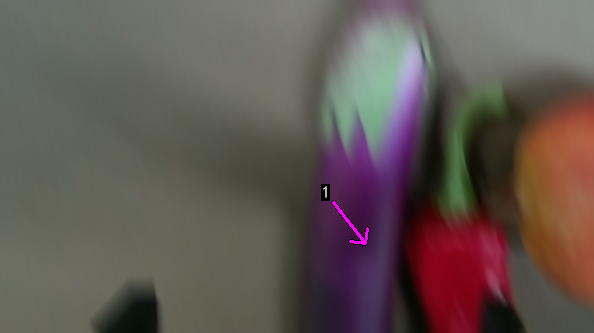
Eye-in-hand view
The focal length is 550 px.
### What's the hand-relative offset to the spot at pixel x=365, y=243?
right 14 millimetres / up 13 millimetres / forward 42 millimetres

